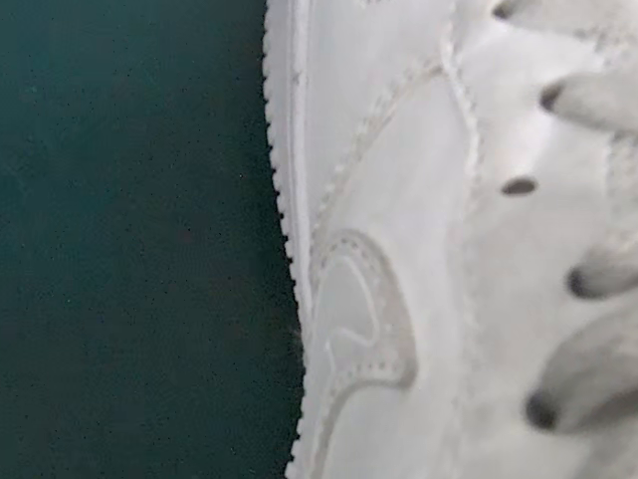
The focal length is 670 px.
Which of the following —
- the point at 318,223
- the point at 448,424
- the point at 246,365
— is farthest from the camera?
the point at 246,365

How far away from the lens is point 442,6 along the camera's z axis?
10.4 centimetres

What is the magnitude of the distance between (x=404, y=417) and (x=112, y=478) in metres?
0.097

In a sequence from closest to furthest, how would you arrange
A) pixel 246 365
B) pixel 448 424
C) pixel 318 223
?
pixel 448 424, pixel 318 223, pixel 246 365

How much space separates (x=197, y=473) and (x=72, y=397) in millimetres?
33

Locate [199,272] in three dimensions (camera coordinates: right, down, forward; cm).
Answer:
(-2.9, 0.8, 16.6)

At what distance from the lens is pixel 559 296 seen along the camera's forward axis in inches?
2.99

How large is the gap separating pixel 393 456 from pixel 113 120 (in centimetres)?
12.2

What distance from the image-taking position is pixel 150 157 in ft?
0.558

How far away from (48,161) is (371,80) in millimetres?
93

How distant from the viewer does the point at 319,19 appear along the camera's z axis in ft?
0.400

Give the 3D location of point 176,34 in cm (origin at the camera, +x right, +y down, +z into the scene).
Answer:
(-3.6, -4.7, 17.9)

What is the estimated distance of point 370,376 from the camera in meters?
0.084

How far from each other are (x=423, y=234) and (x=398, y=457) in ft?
0.090

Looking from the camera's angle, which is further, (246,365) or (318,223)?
(246,365)

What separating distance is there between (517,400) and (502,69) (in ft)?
0.145

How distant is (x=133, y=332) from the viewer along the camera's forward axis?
158mm

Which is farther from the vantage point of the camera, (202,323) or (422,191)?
(202,323)

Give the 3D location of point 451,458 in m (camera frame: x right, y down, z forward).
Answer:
(0.015, 0.023, 0.072)

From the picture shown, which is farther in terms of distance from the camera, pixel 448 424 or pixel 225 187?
pixel 225 187

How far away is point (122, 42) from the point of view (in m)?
0.176

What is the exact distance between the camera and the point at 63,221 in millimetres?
162

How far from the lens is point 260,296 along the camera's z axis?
0.167 metres
